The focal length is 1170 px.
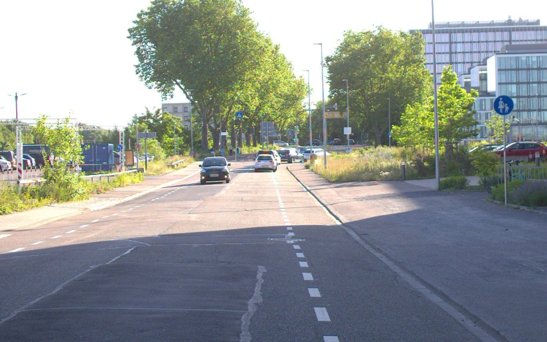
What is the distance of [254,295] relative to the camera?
1334 centimetres

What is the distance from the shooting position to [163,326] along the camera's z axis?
10.7 metres

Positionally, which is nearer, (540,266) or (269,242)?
(540,266)

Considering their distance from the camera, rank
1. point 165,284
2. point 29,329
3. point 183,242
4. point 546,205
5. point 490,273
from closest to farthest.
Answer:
point 29,329 < point 165,284 < point 490,273 < point 183,242 < point 546,205

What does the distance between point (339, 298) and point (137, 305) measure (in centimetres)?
254

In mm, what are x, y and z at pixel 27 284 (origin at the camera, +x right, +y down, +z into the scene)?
(-3120, 1432, 14774)

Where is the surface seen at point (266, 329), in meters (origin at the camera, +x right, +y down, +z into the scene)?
(-0.06, 1.45, 10.73)

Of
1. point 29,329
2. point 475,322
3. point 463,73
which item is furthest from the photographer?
point 463,73

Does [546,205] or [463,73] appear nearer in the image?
[546,205]

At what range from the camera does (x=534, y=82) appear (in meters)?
33.9

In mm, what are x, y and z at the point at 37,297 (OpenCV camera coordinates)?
(-2678, 1423, 13258)

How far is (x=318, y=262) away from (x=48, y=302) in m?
6.93

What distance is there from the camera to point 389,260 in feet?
65.5

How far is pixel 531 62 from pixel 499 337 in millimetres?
24078

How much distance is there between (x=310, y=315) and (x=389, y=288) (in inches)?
128

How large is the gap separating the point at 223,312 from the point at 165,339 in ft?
5.97

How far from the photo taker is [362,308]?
12.5m

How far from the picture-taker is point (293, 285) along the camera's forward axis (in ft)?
48.6

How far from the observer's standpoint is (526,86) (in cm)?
3395

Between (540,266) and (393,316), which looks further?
(540,266)

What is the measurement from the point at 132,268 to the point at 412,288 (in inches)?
154

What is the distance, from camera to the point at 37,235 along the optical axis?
88.6 feet

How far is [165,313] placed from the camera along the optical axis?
11.5 metres
